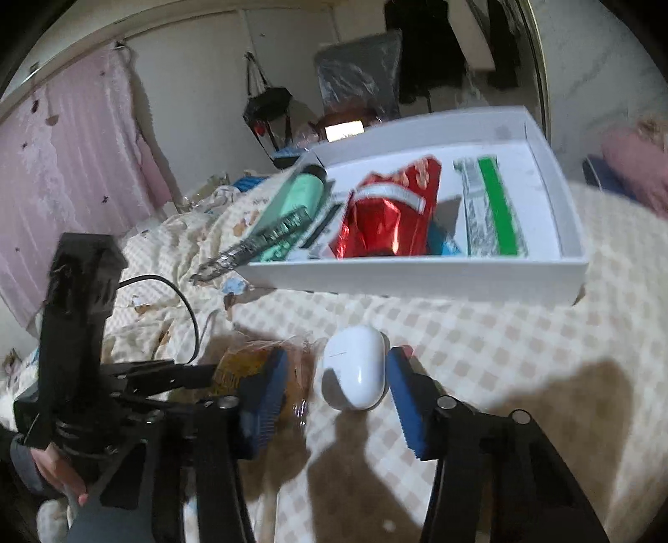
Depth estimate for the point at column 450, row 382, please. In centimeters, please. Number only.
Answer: 9.3
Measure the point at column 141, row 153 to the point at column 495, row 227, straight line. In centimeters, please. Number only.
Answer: 152.4
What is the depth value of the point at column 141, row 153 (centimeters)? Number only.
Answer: 97.7
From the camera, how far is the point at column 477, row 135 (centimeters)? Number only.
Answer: 20.8
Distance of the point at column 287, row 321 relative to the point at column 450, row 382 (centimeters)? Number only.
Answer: 12.2
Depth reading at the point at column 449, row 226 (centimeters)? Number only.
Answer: 16.1
